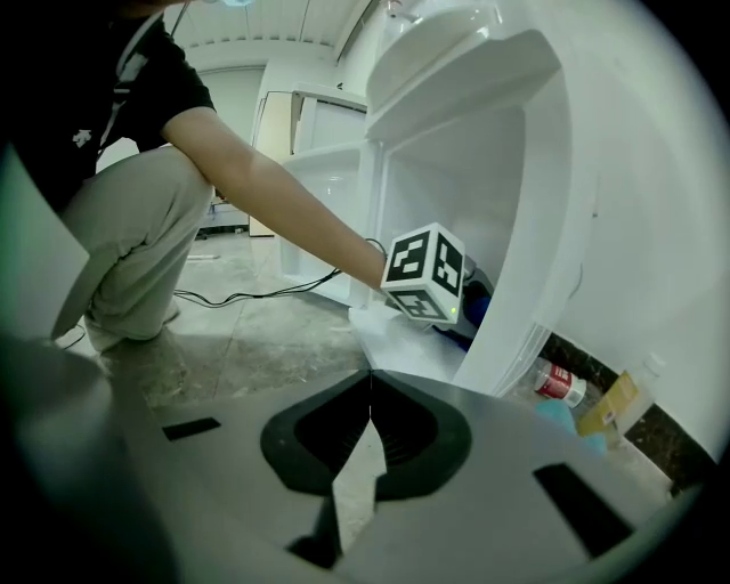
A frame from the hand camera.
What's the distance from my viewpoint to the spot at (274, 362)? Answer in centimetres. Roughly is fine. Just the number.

28

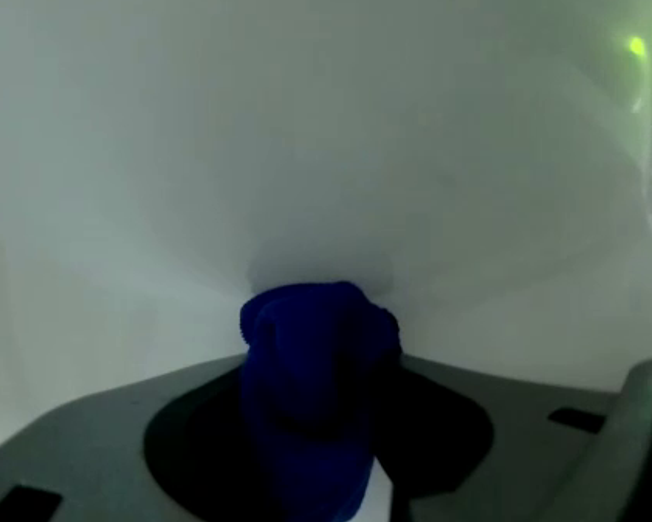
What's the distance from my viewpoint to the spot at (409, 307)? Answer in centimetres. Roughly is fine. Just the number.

12

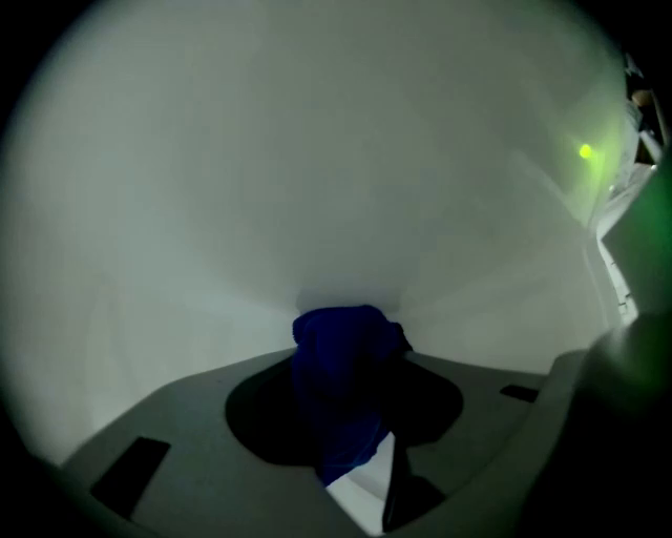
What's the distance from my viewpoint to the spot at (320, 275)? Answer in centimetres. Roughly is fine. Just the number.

10

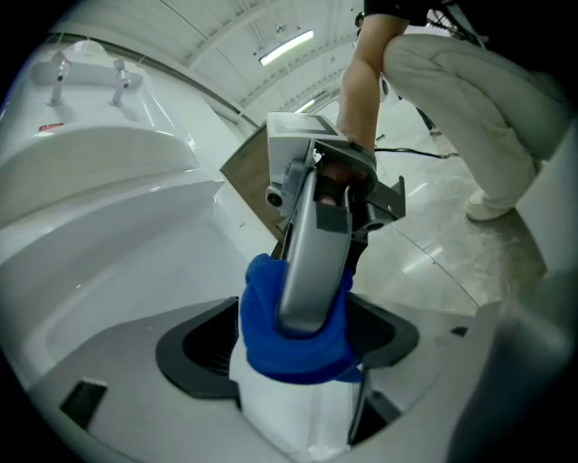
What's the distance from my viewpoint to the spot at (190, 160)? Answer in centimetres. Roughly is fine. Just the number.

14

